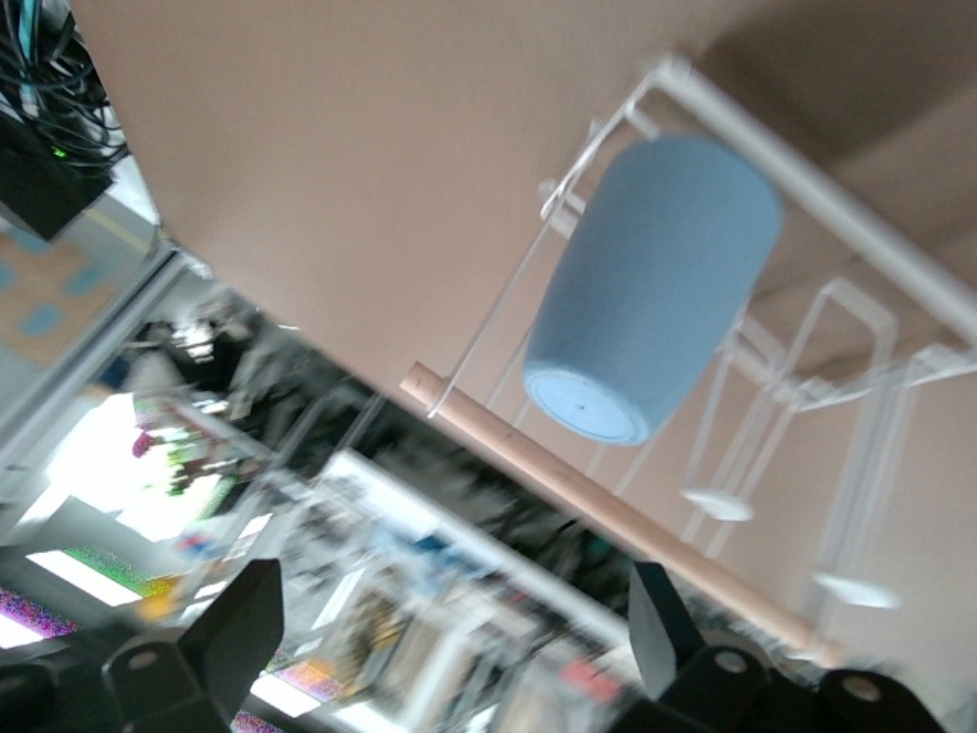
What is the current distance between the fingertips and the blue cup at (654,287), in cm? Just the number.
11.9

